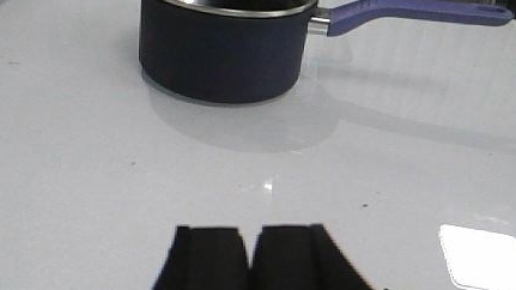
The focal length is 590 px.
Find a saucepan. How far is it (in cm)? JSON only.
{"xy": [225, 23], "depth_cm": 51.4}
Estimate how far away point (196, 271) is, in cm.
9.8
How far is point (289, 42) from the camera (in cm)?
55.9
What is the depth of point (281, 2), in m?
0.57
